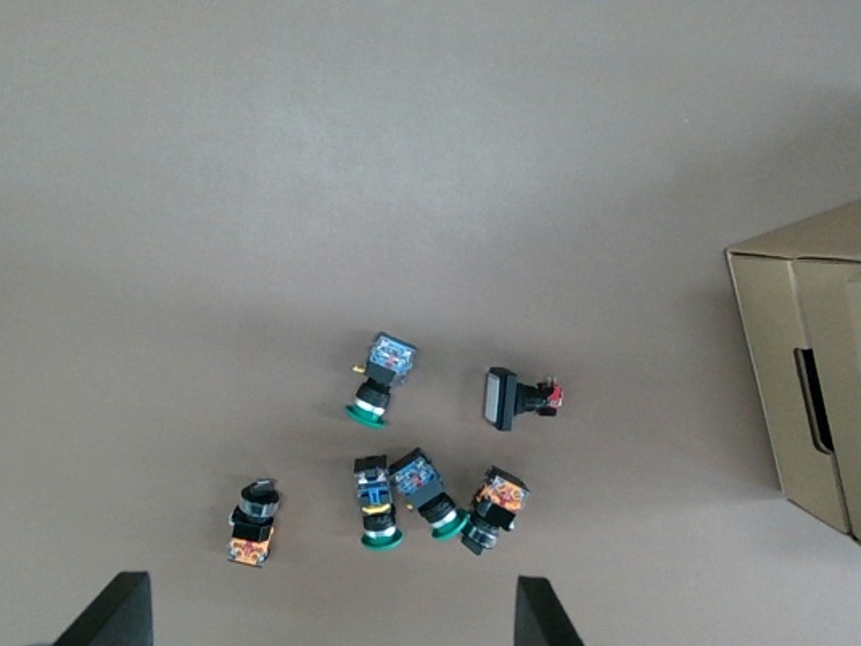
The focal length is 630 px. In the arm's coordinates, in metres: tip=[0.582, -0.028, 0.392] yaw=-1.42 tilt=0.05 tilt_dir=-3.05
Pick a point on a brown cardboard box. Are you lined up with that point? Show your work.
Brown cardboard box: pixel (815, 276)
Going straight down, the gripper lands at: (365, 355)
Error right in the picture ≈ 0.315 m
Error up in the picture ≈ 0.070 m
Picture right, in the arm's axes = (cos(yaw), sin(yaw)) = (cos(-1.42), sin(-1.42)) = (0.150, -0.989)
Picture up, in the arm's axes = (-sin(yaw), cos(yaw)) = (0.989, 0.150)
Move = error right · picture right + error up · picture up = 0.315 · (0.150, -0.989) + 0.070 · (0.989, 0.150) = (0.116, -0.301) m
Target = tip + move = (0.582, -0.028) + (0.116, -0.301) = (0.698, -0.329) m
Length of the move = √(0.116² + (-0.301)²) = 0.323 m
Lined up (within 0.02 m)? 0.323 ≥ 0.02, so no
